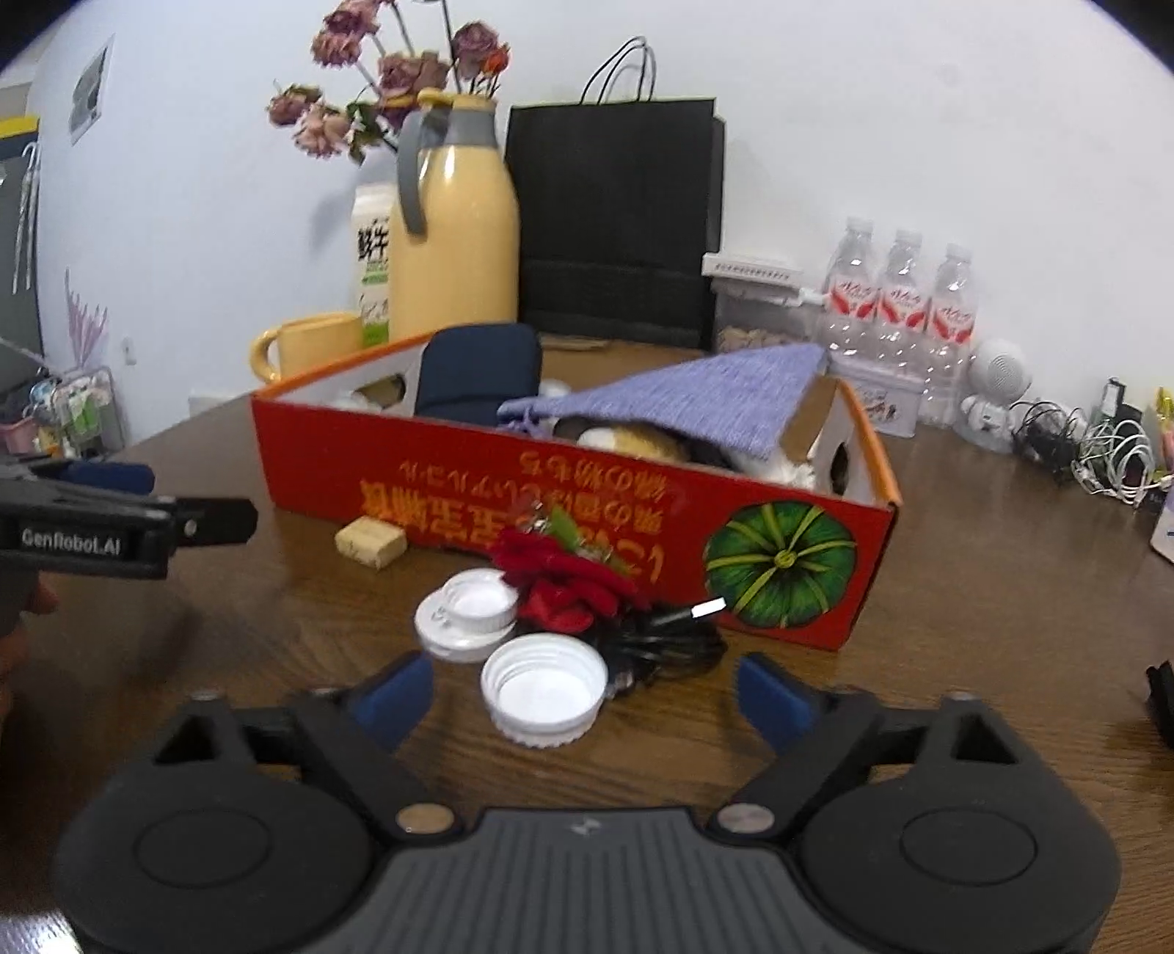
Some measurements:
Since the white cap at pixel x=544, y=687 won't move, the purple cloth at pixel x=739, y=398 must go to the left in the image to meet it.
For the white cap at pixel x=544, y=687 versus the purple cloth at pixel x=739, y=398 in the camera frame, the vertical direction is down.
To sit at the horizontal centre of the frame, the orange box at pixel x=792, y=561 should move left.
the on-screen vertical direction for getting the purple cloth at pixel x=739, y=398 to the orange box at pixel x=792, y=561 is down
